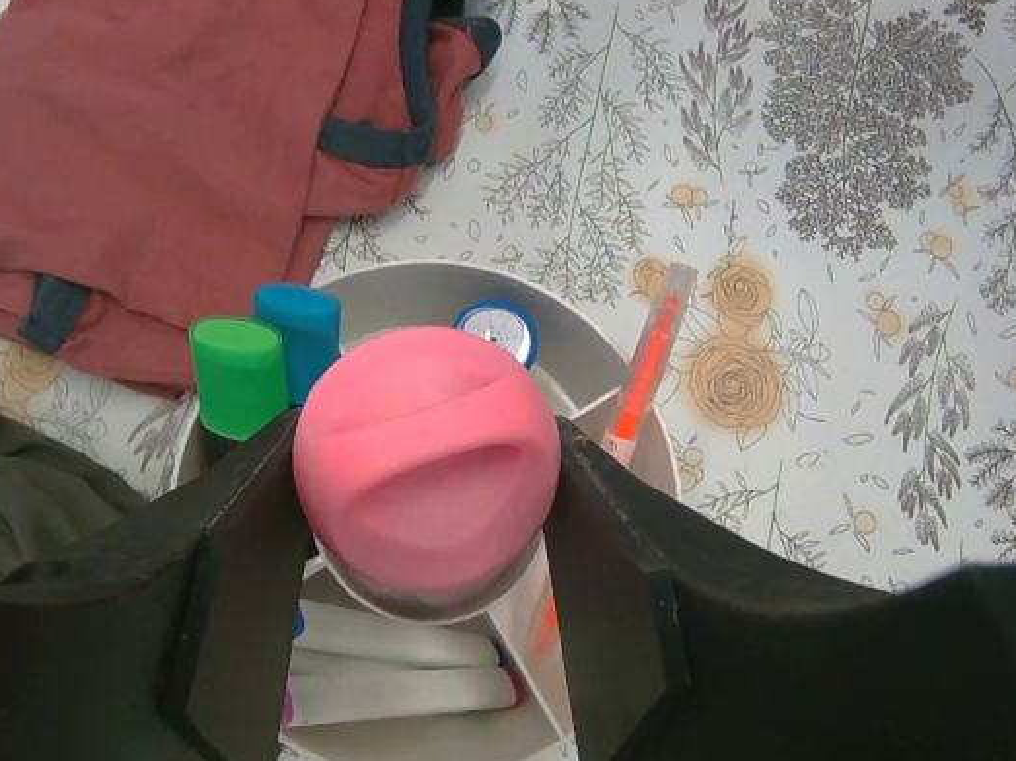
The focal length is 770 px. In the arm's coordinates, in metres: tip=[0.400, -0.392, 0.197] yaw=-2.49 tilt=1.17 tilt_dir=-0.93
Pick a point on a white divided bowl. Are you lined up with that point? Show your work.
White divided bowl: pixel (579, 368)
Going straight down, the gripper lands at: (425, 430)
Offset right in the image ≈ 0.053 m
Offset up in the image ≈ 0.038 m
Image right, in the arm's axes = (cos(yaw), sin(yaw)) = (cos(-2.49), sin(-2.49)) = (-0.795, -0.606)
Image up, in the arm's axes = (-sin(yaw), cos(yaw)) = (0.606, -0.795)
Move = offset right × image right + offset up × image up = 0.053 × (-0.795, -0.606) + 0.038 × (0.606, -0.795) = (-0.019, -0.062) m
Goal = tip + move = (0.400, -0.392) + (-0.019, -0.062) = (0.381, -0.454) m
Distance to move = √((-0.019)² + (-0.062)²) = 0.065 m
Lined up (within 0.02 m)? 0.065 ≥ 0.02, so no
